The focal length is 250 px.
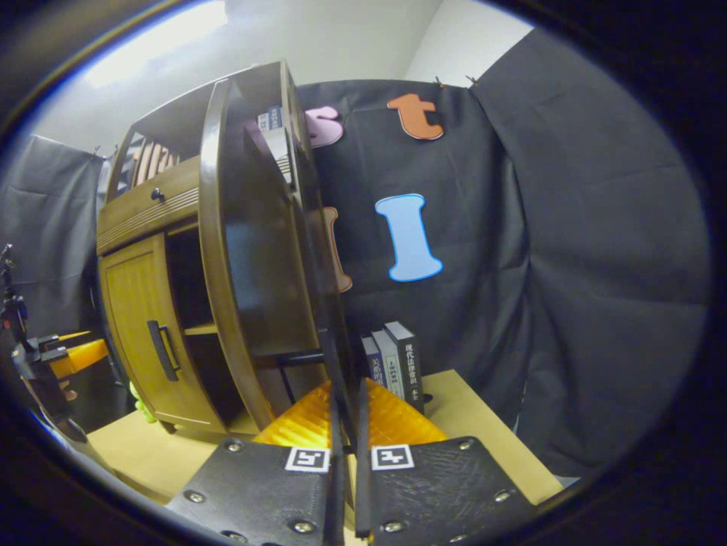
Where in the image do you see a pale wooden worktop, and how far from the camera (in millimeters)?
(470, 413), 462 millimeters

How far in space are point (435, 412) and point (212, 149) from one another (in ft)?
2.275

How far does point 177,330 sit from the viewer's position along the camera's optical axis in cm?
35.1

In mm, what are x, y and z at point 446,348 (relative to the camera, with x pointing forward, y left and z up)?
(753, -284, -287)

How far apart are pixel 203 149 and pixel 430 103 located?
1078 millimetres

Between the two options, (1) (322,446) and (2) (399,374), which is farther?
(2) (399,374)

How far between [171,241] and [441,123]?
1.016 m

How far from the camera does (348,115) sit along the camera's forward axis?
2.544 feet

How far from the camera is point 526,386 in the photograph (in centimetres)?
77.0

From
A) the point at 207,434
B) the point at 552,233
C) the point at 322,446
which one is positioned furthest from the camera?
the point at 552,233

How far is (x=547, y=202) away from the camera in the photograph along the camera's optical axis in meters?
0.602

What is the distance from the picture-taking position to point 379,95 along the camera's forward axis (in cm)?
77.1

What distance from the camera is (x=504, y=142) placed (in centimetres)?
70.2

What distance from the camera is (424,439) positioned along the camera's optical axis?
0.069 m

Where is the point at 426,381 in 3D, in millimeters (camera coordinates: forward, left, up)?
(701, -211, -396)

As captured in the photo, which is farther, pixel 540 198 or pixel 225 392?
pixel 540 198

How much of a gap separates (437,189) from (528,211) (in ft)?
1.144

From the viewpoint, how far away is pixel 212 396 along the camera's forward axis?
38.9 cm
